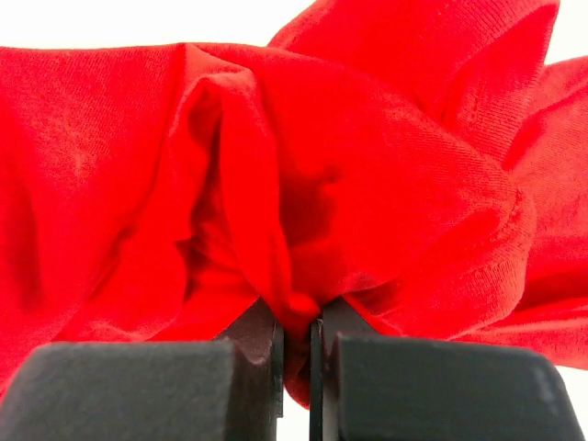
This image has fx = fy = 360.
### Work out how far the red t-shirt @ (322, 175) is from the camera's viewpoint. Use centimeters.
Roughly 10.5 cm

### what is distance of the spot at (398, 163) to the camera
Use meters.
Roughly 0.101 m

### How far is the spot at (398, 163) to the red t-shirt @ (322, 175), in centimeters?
Roughly 2.2 cm

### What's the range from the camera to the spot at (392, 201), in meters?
Roughly 0.103 m

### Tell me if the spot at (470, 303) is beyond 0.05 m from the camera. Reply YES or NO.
YES

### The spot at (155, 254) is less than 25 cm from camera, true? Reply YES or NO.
YES

